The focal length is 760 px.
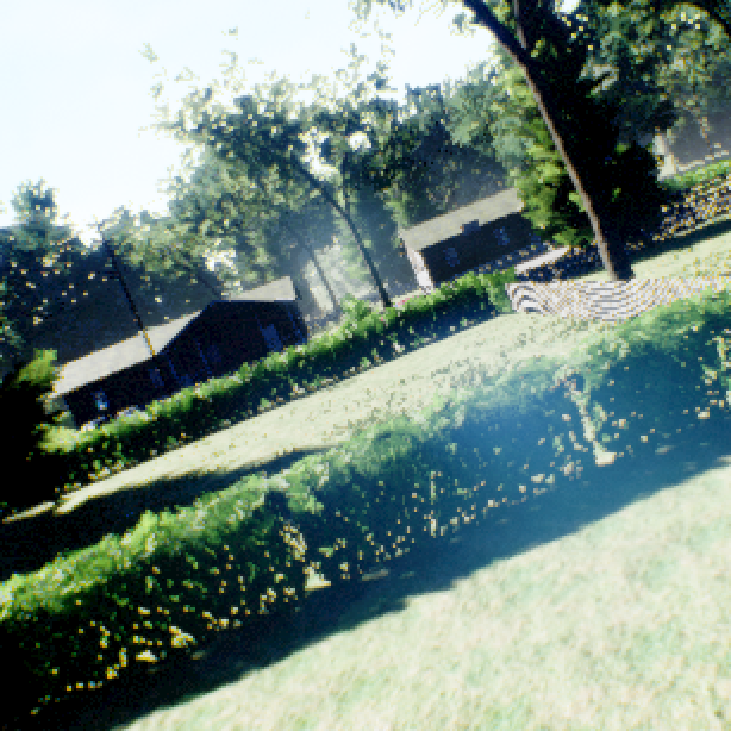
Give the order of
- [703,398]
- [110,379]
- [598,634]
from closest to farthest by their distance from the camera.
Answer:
1. [598,634]
2. [703,398]
3. [110,379]

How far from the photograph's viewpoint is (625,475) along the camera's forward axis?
1066cm

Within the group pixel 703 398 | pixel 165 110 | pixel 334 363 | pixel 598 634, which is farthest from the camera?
pixel 165 110

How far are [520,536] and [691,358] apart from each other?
11.7 ft

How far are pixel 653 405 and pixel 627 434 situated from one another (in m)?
0.54

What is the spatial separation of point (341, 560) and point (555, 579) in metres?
3.20

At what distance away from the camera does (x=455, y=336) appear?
33.7 m

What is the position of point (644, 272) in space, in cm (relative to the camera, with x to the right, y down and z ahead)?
(1109, -374, 2939)

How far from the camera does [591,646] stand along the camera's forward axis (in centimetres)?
714

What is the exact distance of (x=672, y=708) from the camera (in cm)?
592

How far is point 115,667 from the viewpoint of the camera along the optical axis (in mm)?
10831

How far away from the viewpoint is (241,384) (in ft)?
117

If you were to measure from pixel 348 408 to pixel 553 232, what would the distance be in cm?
1583

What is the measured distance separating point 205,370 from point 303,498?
5652 centimetres

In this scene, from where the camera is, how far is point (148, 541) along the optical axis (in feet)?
35.8

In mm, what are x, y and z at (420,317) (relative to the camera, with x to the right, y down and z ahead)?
(2663, -2344, 35799)

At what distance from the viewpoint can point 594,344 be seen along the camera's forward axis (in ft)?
34.7

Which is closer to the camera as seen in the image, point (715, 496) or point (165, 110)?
point (715, 496)

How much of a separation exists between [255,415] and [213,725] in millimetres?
26650

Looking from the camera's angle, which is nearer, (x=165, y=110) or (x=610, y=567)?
(x=610, y=567)

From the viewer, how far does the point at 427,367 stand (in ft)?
92.3

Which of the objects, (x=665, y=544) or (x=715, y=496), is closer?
(x=665, y=544)

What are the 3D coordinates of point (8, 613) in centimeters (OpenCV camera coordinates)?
(-475, 327, 1080)
